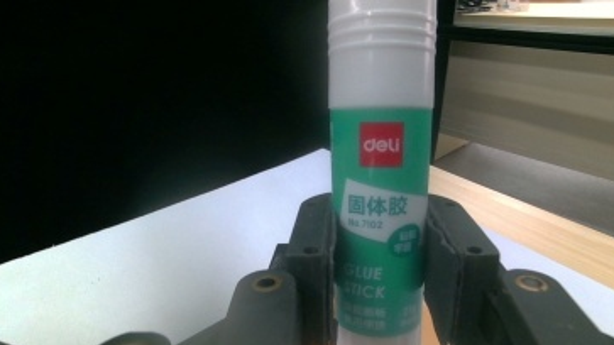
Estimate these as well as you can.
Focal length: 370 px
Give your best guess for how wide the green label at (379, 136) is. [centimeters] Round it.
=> 2 centimeters.
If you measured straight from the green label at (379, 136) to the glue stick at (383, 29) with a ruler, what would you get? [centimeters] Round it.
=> 2 centimeters.
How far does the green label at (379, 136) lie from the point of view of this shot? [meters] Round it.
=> 0.08 meters.
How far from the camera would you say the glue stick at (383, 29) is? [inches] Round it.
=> 3 inches.
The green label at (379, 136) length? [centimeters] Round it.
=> 6 centimeters.
